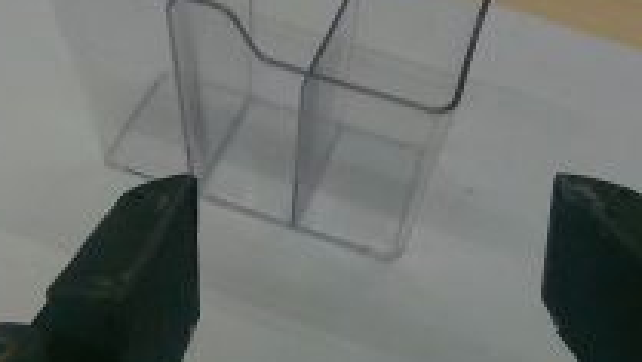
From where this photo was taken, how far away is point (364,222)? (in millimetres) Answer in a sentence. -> In camera coordinates, point (364,222) has a depth of 242 millimetres.
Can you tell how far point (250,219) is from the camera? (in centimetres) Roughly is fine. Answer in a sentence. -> The distance between the lens and point (250,219) is 26 centimetres.
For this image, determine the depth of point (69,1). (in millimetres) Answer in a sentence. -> Point (69,1) sits 201 millimetres from the camera.
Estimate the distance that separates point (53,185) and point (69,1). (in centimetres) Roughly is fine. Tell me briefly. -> Straight-line distance, point (53,185) to point (69,1): 9 centimetres.
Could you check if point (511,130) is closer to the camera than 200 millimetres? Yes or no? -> No
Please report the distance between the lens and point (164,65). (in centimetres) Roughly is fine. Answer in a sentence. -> Point (164,65) is at a depth of 21 centimetres.
